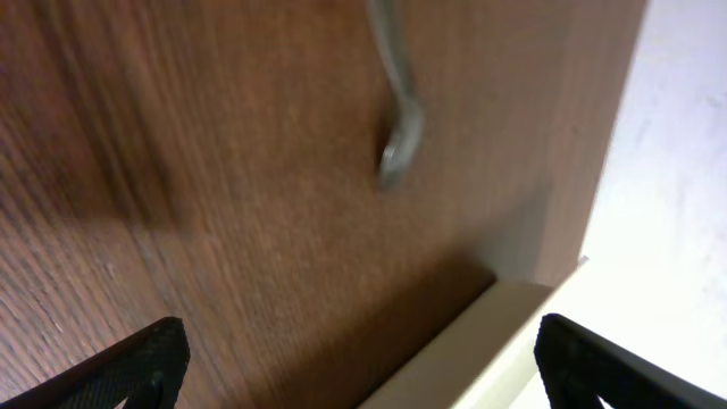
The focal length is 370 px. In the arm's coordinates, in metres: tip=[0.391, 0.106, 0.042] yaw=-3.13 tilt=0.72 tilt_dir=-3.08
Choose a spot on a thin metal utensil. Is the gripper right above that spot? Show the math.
Thin metal utensil: pixel (404, 140)
Spot straight below the gripper: (260, 248)
Gap right in the image: about 0.058 m
Gap up in the image: about 0.033 m
Image right, in the arm's axes = (cos(yaw), sin(yaw)) = (cos(-3.13), sin(-3.13)) = (-1.000, -0.012)
Image up, in the arm's axes = (-sin(yaw), cos(yaw)) = (0.012, -1.000)
Move = gap right * image right + gap up * image up = 0.058 * (-1.000, -0.012) + 0.033 * (0.012, -1.000) = (-0.058, -0.034) m
Target = tip + move = (0.391, 0.106) + (-0.058, -0.034) = (0.333, 0.072) m
Length of the move = sqrt((-0.058)^2 + (-0.034)^2) = 0.067 m
Lined up (within 0.02 m)? 0.067 >= 0.02, so no
